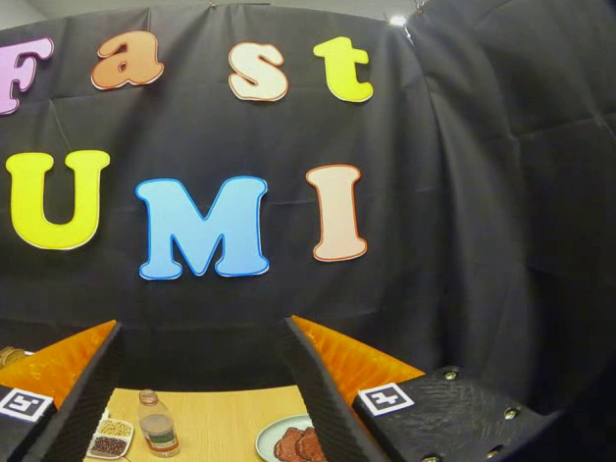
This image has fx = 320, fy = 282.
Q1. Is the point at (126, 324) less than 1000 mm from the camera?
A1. yes

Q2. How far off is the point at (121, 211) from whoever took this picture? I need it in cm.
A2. Relative to the camera, the point at (121, 211) sits at a depth of 67.6 cm.

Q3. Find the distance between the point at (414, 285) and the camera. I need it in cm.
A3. The depth of the point at (414, 285) is 94.8 cm.

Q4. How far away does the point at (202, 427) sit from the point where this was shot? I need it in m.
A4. The distance between the lens and the point at (202, 427) is 0.525 m.

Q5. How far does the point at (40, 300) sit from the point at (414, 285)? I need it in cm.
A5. The Euclidean distance from the point at (414, 285) to the point at (40, 300) measures 107.5 cm.

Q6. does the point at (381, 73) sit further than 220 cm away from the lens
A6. no

